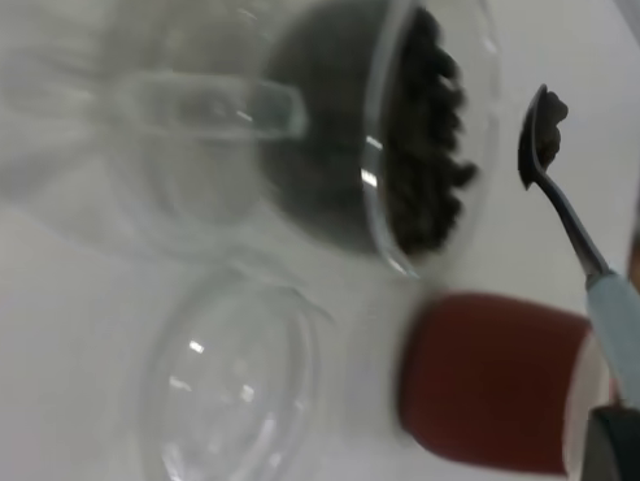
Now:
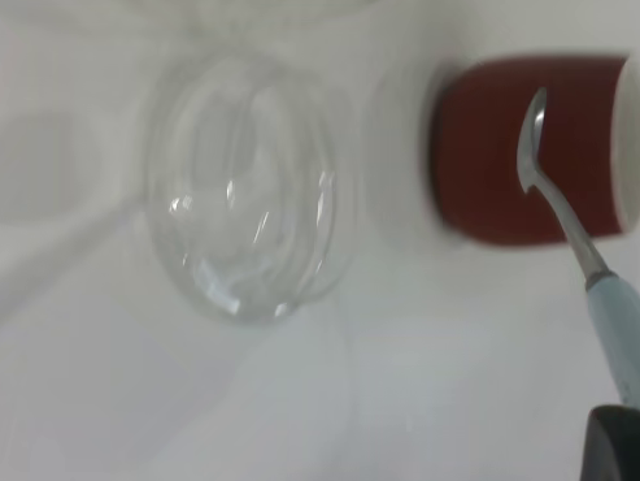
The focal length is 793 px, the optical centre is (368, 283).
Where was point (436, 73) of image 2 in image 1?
[424, 288]
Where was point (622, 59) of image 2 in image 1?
[592, 320]
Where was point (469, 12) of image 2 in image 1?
[462, 236]
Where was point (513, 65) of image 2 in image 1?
[494, 300]
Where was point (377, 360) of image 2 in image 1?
out of view
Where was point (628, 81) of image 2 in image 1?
[594, 339]
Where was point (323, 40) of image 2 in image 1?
[333, 258]
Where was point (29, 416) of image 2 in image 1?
out of view
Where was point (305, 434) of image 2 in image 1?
out of view
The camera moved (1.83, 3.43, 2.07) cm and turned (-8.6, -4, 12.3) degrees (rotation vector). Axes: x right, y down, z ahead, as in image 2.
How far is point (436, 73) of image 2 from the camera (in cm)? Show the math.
In image 1: (424, 288)
Lens distortion: small
With the camera's turn undone = (424, 288) rotated by (8.6, 4, -12.3) degrees = (468, 150)
Disparity in y = 150 - 73 = 77 px
Pixels from centre = 150 - 283 = -133 px
Depth = (focal length * move down - pixels from centre * move ahead) / disparity = (793 * 3.43 - (-133) * 2.07) / 77 = (2719.99 - (-275.31)) / 77 = 2995.3 / 77 = 38.9 cm
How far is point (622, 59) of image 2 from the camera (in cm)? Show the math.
In image 1: (592, 320)
Lens distortion: small
With the camera's turn undone = (592, 320) rotated by (8.6, 4, -12.3) degrees = (645, 145)
Disparity in y = 145 - 59 = 86 px
Pixels from centre = 145 - 283 = -138 px
Depth = (focal length * move down - pixels from centre * move ahead) / disparity = (793 * 3.43 - (-138) * 2.07) / 86 = (2719.99 - (-285.66)) / 86 = 3005.65 / 86 = 34.9 cm
